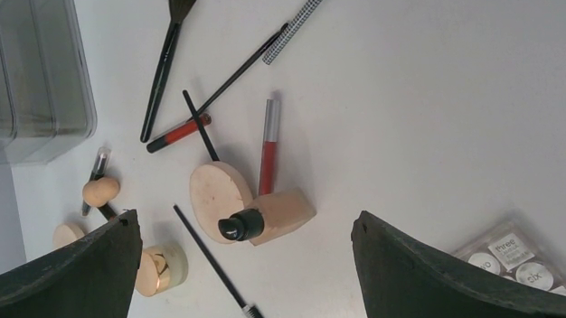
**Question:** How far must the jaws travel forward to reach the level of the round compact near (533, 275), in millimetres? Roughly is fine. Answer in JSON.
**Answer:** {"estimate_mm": 25}

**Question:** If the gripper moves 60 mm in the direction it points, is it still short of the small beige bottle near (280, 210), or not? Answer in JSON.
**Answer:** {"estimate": true}

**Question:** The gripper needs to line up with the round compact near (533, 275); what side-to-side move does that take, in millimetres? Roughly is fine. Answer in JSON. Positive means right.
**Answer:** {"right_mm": 187}

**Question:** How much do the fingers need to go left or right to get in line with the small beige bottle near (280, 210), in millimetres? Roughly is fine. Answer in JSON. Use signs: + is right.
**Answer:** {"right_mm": 27}

